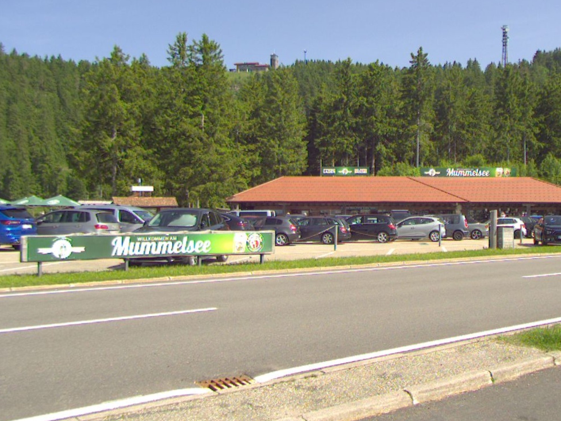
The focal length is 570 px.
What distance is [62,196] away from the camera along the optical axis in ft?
142

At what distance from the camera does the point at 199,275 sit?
12.2 metres

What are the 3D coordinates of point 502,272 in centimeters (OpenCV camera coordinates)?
(510, 137, 1263)

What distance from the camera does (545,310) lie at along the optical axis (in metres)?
7.86

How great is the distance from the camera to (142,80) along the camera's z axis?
2622 inches

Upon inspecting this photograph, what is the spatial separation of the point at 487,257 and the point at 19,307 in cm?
1295

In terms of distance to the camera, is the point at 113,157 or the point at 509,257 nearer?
the point at 509,257

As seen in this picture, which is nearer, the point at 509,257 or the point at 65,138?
the point at 509,257

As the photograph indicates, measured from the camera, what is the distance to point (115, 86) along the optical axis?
64.7m

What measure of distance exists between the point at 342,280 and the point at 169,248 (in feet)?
14.8

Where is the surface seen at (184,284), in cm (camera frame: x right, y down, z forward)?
(-178, 133, 1075)

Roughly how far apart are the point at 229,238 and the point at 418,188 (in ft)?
160

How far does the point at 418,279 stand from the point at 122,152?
56.4m

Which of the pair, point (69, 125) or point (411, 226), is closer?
point (411, 226)

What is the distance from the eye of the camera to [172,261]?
13.8 meters

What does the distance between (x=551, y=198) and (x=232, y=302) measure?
192ft

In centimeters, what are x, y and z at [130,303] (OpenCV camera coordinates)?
(-225, 135, 874)

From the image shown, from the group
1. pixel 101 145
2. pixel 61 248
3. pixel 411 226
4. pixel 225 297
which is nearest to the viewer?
pixel 225 297

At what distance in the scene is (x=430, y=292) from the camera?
959 centimetres

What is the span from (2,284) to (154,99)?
61.0 meters

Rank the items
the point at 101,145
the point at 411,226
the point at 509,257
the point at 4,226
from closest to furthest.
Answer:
the point at 509,257
the point at 4,226
the point at 411,226
the point at 101,145

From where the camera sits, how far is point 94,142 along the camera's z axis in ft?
207

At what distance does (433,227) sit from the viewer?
106 feet
